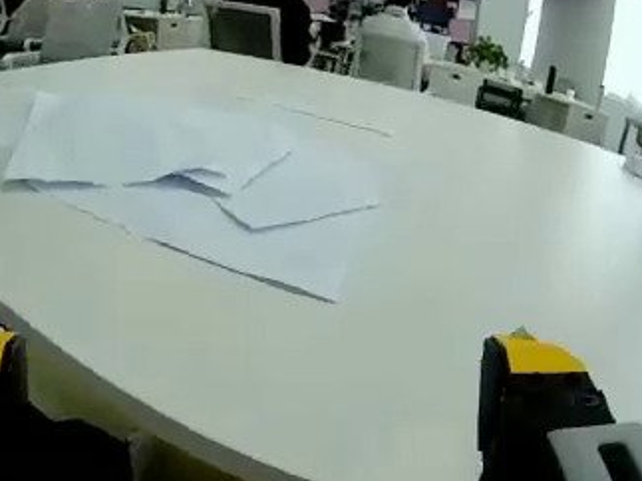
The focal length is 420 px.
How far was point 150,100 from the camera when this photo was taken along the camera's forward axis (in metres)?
0.57

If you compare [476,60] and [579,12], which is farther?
[579,12]

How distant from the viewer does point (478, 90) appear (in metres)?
3.07

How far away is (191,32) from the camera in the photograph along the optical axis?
10.998ft

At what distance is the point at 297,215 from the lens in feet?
1.14

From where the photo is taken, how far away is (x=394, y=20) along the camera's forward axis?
234.6 centimetres

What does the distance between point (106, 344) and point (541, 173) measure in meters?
0.66

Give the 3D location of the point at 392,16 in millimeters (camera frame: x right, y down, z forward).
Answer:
(500, -1383, 2360)

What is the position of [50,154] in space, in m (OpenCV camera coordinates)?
(-0.261, -0.075, 0.339)

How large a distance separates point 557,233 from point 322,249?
0.28 metres

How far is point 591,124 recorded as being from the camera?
277.3 cm

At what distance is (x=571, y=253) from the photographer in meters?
0.38

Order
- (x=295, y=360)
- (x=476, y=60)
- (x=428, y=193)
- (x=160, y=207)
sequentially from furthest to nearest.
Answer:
1. (x=476, y=60)
2. (x=428, y=193)
3. (x=160, y=207)
4. (x=295, y=360)

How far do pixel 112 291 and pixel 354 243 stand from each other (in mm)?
184

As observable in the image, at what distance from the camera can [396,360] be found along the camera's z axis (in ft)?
0.74

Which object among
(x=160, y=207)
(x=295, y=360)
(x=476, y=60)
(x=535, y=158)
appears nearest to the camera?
(x=295, y=360)

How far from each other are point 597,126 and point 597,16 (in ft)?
6.87

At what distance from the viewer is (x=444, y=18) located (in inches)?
181.37

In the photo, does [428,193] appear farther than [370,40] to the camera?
No

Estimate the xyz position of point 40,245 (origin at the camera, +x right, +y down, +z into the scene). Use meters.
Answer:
(-0.182, 0.011, 0.232)

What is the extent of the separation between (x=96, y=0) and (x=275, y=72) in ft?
5.63

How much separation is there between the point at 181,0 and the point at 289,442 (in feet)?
17.03

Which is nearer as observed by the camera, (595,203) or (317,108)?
(595,203)
